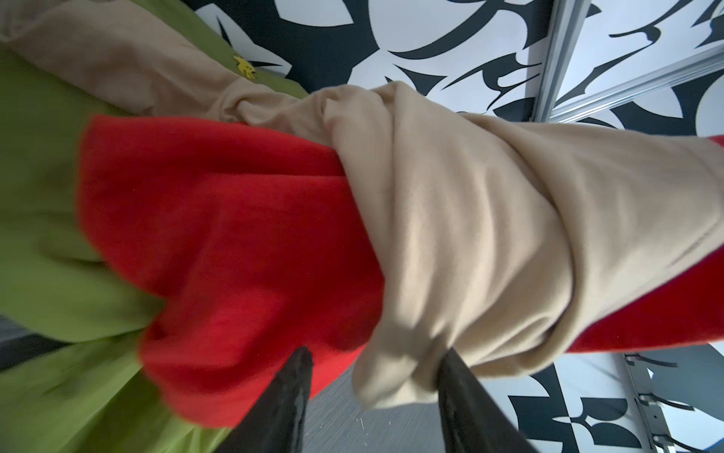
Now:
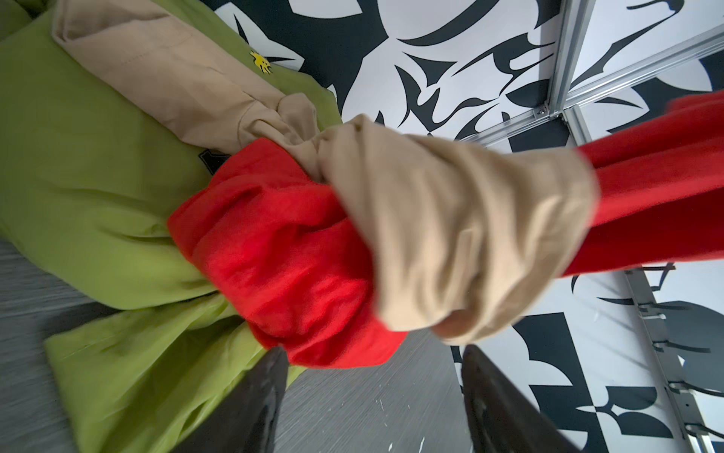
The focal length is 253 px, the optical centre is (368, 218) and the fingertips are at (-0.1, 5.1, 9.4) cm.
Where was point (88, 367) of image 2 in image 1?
[27, 415]
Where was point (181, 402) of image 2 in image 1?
[141, 446]
